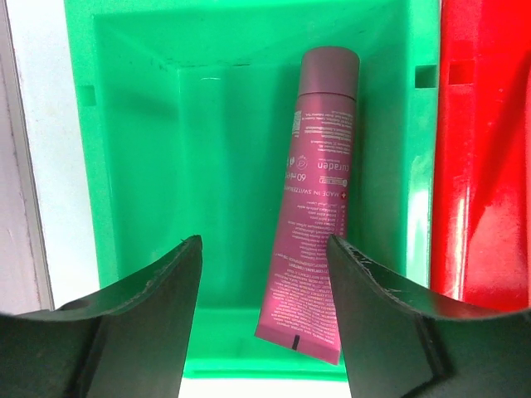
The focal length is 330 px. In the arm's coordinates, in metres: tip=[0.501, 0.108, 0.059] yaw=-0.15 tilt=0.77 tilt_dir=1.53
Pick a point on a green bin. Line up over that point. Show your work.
Green bin: at (187, 83)
Going straight down, the gripper lands at: (272, 222)
Error right in the picture: about -0.047 m
Error up in the picture: about 0.080 m
Picture right, in the arm's axes = (cos(yaw), sin(yaw)) = (cos(-0.15), sin(-0.15)) = (0.989, -0.149)
Picture up, in the arm's axes = (-sin(yaw), cos(yaw)) = (0.149, 0.989)
Move = error right * picture right + error up * picture up = -0.047 * (0.989, -0.149) + 0.080 * (0.149, 0.989) = (-0.035, 0.086) m
New position = tip + move = (0.501, 0.108) + (-0.035, 0.086) = (0.466, 0.194) m
Distance to move = sqrt((-0.035)^2 + 0.086^2) = 0.093 m
Lined up before moving (within 0.02 m)? 0.093 >= 0.02, so no
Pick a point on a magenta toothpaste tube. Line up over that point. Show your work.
Magenta toothpaste tube: at (297, 321)
Going straight down, the gripper lands at: (272, 222)
Error right in the picture: about 0.015 m
Error up in the picture: about -0.041 m
Picture right, in the arm's axes = (cos(yaw), sin(yaw)) = (cos(-0.15), sin(-0.15)) = (0.989, -0.149)
Picture up, in the arm's axes = (-sin(yaw), cos(yaw)) = (0.149, 0.989)
Move = error right * picture right + error up * picture up = 0.015 * (0.989, -0.149) + (-0.041) * (0.149, 0.989) = (0.009, -0.043) m
New position = tip + move = (0.501, 0.108) + (0.009, -0.043) = (0.510, 0.065) m
Distance to move = sqrt(0.009^2 + (-0.043)^2) = 0.044 m
Lined up before moving (within 0.02 m)? 0.044 >= 0.02, so no
